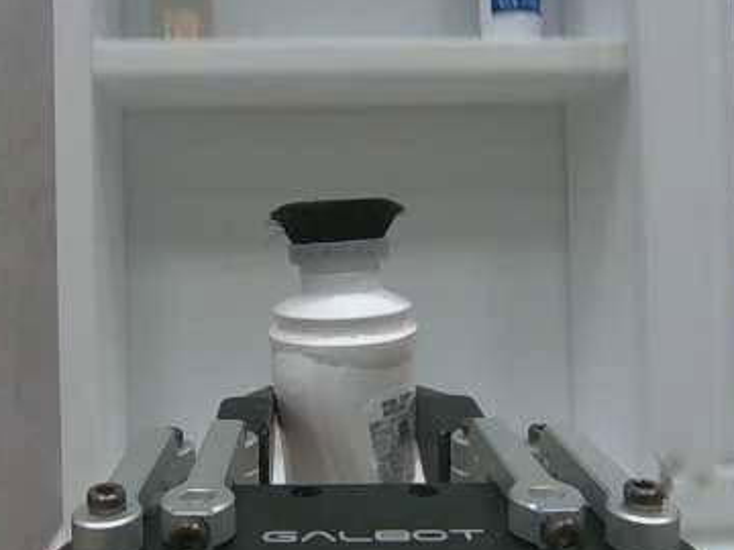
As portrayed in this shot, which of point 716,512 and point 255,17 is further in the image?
point 255,17

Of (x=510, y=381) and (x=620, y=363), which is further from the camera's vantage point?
(x=510, y=381)

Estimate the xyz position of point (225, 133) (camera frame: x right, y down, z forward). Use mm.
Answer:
(-79, -79, 437)

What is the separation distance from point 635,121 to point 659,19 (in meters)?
0.046

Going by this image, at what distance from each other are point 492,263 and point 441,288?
0.032m

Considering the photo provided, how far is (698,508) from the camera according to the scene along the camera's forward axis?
0.373m

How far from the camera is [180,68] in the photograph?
0.347m

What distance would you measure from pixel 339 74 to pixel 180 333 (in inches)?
6.69

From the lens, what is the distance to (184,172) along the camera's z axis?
43.3 centimetres

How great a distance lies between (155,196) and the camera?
16.96 inches

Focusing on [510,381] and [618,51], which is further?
[510,381]

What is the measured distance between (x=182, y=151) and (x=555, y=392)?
250 mm

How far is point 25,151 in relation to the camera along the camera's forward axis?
42.7 centimetres

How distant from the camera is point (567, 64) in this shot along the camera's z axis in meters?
0.369

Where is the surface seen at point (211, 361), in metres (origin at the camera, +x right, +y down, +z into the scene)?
(-0.086, 0.048, 0.438)

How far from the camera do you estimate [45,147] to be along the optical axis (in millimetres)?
428

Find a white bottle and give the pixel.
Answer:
(343,383)

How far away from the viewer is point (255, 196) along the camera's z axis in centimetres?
44.1
